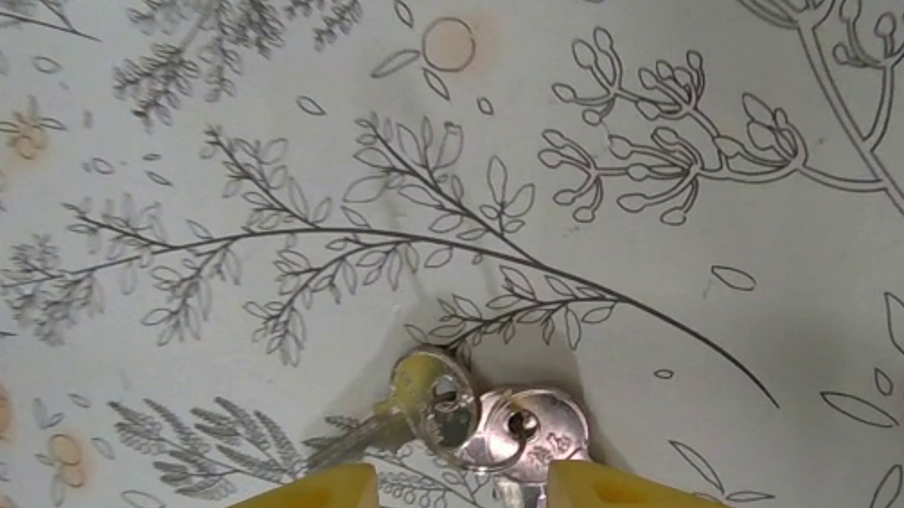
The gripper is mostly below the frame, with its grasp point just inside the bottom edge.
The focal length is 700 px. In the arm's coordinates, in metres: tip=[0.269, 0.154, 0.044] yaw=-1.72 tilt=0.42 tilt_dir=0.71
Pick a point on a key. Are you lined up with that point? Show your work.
Key: at (432, 404)
Going straight down, the gripper lands at: (518, 404)
Error right in the image ≈ -0.015 m
Error up in the image ≈ -0.001 m
Image right, in the arm's axes = (cos(yaw), sin(yaw)) = (cos(-1.72), sin(-1.72)) = (-0.149, -0.989)
Image up, in the arm's axes = (-sin(yaw), cos(yaw)) = (0.989, -0.149)
Move = error right · image right + error up · image up = -0.015 · (-0.149, -0.989) + (-0.001) · (0.989, -0.149) = (0.001, 0.015) m
New position = tip + move = (0.269, 0.154) + (0.001, 0.015) = (0.270, 0.169) m
Distance to move = √(0.001² + 0.015²) = 0.015 m
Lined up (within 0.02 m)? 0.015 < 0.02, so yes
